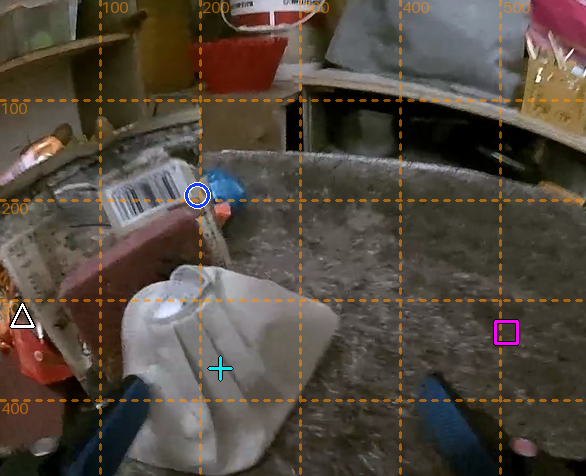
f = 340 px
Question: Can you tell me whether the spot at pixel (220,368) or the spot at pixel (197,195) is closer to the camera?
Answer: The spot at pixel (220,368), I think.

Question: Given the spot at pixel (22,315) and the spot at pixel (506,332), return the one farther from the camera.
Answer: The spot at pixel (506,332) is the farther one.

